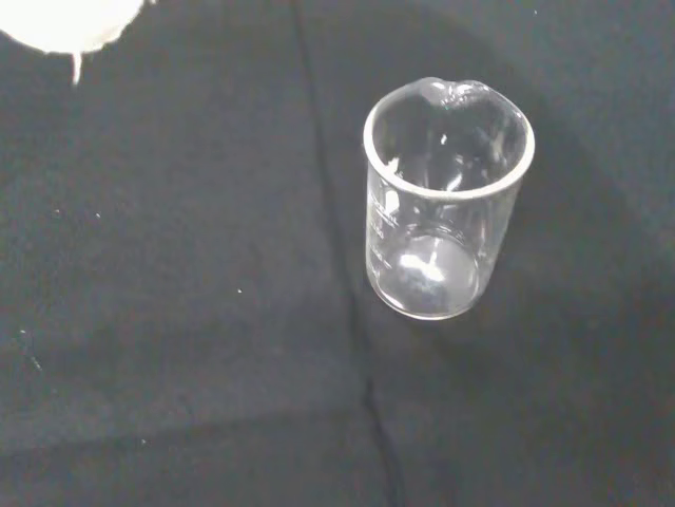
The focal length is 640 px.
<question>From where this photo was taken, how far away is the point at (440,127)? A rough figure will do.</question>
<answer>29 cm</answer>
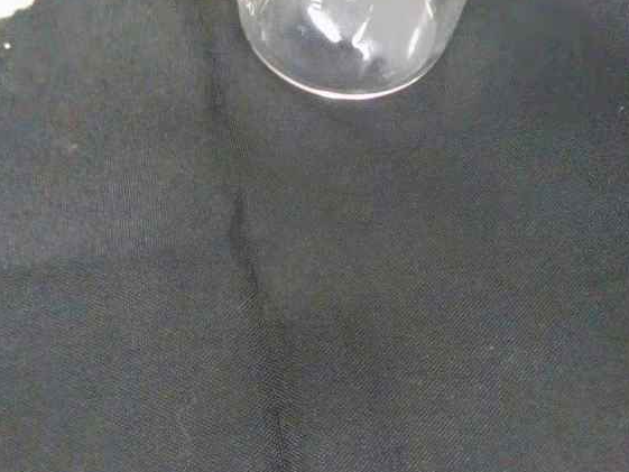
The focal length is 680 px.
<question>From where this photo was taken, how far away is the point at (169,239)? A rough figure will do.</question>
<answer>18 cm</answer>
